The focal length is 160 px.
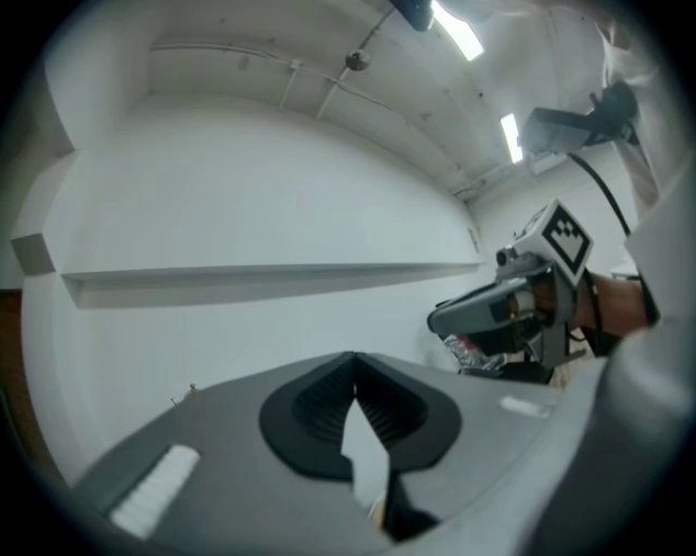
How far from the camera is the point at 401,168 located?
5.989 feet

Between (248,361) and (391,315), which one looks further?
(391,315)

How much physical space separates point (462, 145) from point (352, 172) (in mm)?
2290

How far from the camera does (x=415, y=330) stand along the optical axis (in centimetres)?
136.9

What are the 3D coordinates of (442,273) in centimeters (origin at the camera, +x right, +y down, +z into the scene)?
(118.8, -5.0, 189.7)

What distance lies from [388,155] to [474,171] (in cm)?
225.7

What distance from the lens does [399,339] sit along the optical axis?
4.076 feet

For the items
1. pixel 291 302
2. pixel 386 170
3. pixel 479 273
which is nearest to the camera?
pixel 291 302

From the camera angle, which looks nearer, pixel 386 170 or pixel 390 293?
pixel 390 293

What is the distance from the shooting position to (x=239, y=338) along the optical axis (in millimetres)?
702

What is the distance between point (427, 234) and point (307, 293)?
1.41 m

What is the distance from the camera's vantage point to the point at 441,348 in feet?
5.05

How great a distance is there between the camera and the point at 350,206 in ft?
3.67

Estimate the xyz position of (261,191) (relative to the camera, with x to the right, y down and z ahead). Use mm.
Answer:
(-477, -475, 790)

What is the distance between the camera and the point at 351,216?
110.0 cm

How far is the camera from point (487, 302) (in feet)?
0.39

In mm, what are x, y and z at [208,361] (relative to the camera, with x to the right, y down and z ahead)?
(-649, 391, 595)

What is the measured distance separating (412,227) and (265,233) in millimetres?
1304

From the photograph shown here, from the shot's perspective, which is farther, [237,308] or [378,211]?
[378,211]

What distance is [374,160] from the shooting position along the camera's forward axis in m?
1.53

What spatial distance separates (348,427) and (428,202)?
2396mm

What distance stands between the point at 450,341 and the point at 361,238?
1030mm

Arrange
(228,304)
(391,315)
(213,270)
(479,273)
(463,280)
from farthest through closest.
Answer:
1. (479,273)
2. (463,280)
3. (391,315)
4. (228,304)
5. (213,270)
